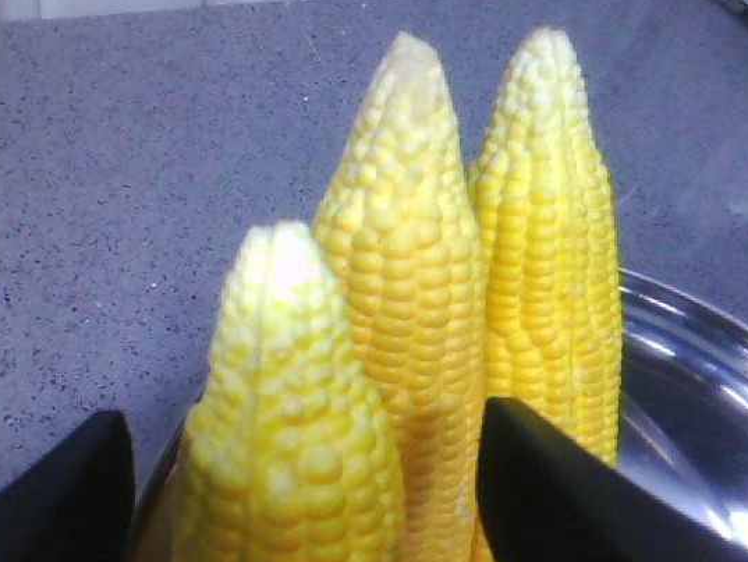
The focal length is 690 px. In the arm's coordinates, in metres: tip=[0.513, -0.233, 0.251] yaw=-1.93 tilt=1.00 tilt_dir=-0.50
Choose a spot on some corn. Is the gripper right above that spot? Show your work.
Corn: at (287, 492)
Where the gripper would land: (305, 449)
Gap right in the image ≈ -0.004 m
Gap up in the image ≈ -0.010 m
Image right, in the arm's axes = (cos(yaw), sin(yaw)) = (cos(-1.93), sin(-1.93)) = (-0.352, -0.936)
Image up, in the arm's axes = (-sin(yaw), cos(yaw)) = (0.936, -0.352)
Move = gap right · image right + gap up · image up = -0.004 · (-0.352, -0.936) + (-0.010) · (0.936, -0.352) = (-0.008, 0.007) m
Target = tip + move = (0.513, -0.233) + (-0.008, 0.007) = (0.505, -0.226) m
Distance to move = √((-0.008)² + 0.007²) = 0.011 m
Lined up (within 0.02 m)? 0.011 < 0.02, so yes
